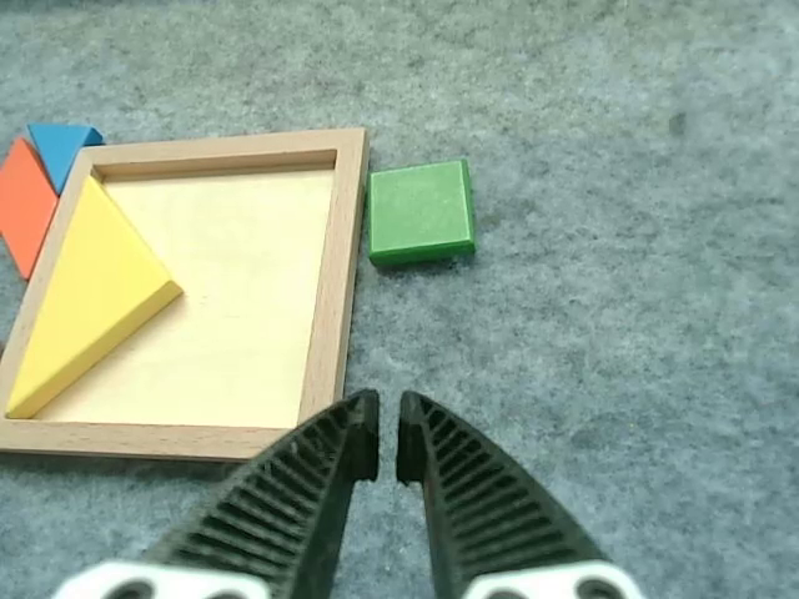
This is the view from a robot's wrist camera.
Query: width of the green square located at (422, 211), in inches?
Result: 1.4 inches
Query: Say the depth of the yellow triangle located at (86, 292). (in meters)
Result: 0.195 meters
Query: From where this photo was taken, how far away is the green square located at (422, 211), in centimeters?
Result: 18.7 centimeters
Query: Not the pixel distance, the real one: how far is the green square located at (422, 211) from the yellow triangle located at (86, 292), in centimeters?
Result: 11.9 centimeters
